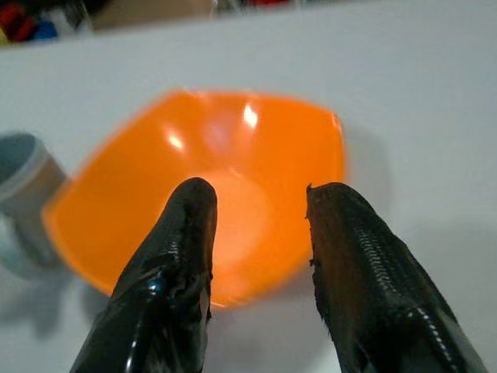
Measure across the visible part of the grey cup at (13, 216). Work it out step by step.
Real span ≈ 9.9 cm
Edge pixels: (13, 133), (13, 271)
Apparent span = 271 - 133 = 138 px
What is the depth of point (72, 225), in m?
0.233
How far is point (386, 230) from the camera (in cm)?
7.1
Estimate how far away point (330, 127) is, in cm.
25.5
